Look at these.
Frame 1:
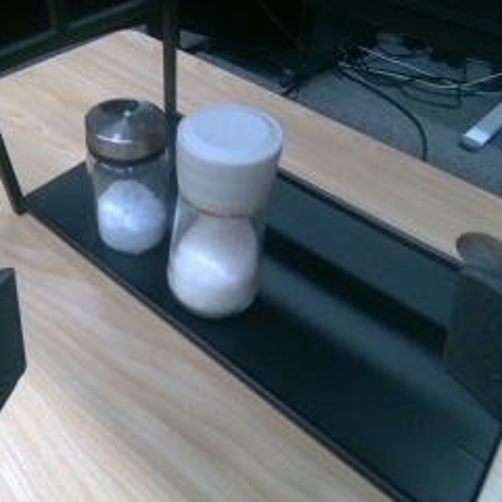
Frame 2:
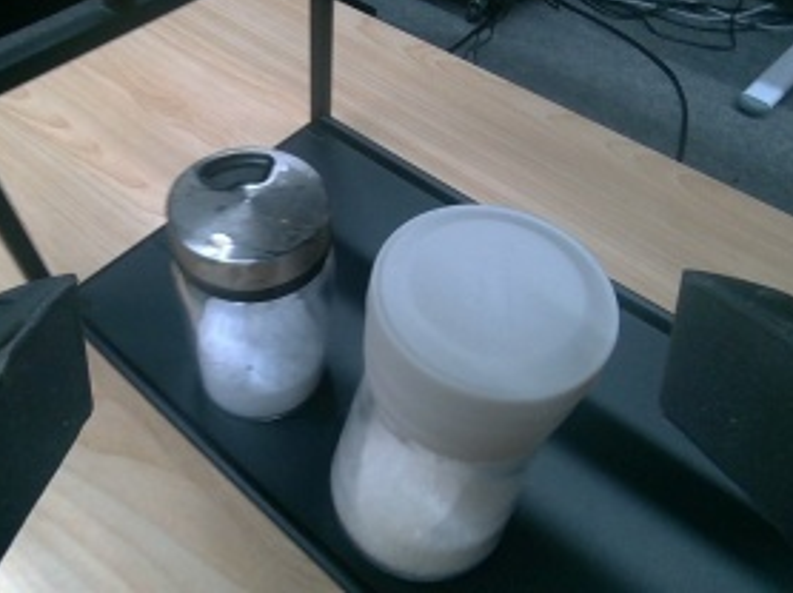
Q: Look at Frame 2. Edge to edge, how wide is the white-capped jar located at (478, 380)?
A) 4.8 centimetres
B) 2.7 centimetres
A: A
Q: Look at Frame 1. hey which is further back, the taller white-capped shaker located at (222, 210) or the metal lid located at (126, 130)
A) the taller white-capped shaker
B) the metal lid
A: B
